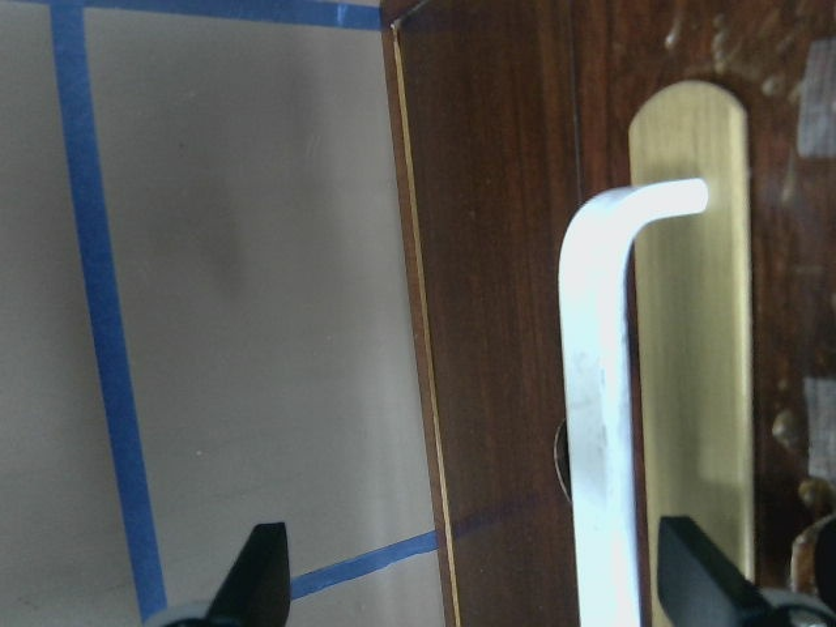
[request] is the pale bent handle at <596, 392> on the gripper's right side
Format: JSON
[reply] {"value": true}
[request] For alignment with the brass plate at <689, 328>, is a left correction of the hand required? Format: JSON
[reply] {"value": false}
